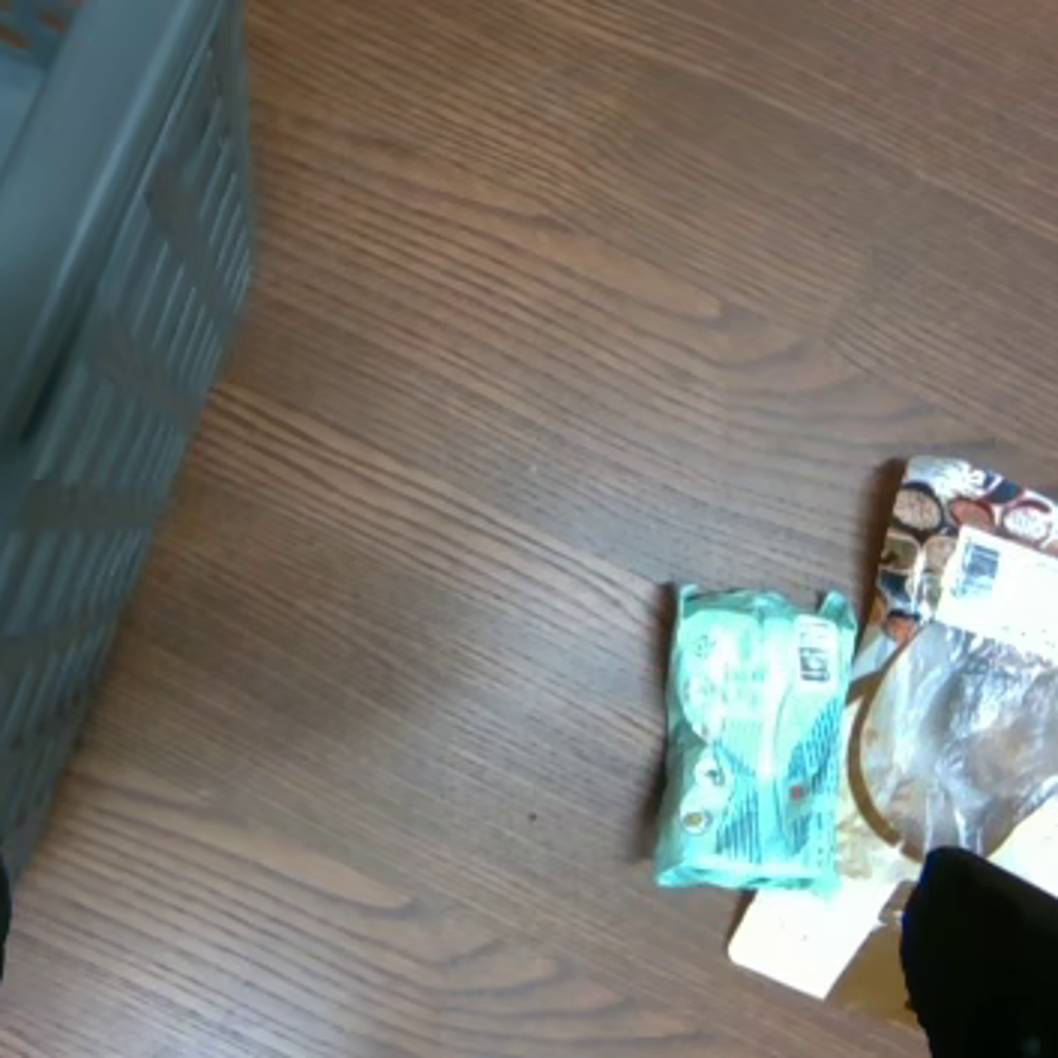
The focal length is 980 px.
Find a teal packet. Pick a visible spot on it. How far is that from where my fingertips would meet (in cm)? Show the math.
Where the fingertips would meet: pixel (434, 887), depth ≈ 9.5 cm
Teal packet: pixel (762, 654), depth ≈ 38.9 cm
Forward = object depth − fingertip depth = 38.9 − 9.5 = 29.4 cm
Right of the fingertips ≈ 12.8 cm
Down from the fingertips ≈ 1.1 cm
Distance = √(forward² + right² + down²) = √(29.4² + 12.8² + 1.1²) = 32.1 cm
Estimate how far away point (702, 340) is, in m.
0.41
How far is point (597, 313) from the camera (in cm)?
41.3
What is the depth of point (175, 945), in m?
0.40
